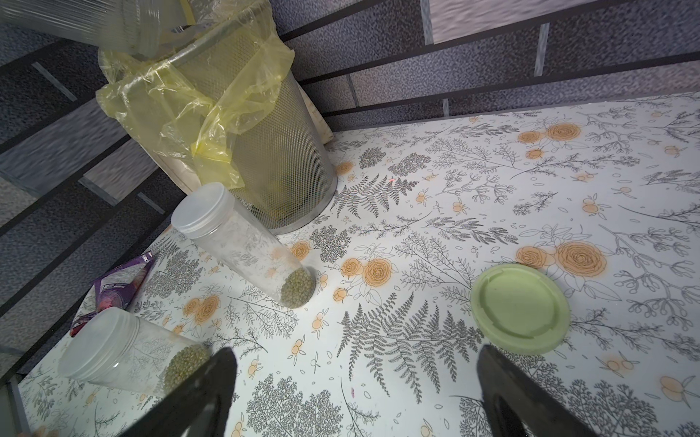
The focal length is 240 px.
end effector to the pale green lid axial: 12.1 centimeters
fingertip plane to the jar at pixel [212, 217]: 13.2 centimeters
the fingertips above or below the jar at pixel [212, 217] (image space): below
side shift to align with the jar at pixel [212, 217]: left 12.7 centimeters
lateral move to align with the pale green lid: right 16.1 centimeters
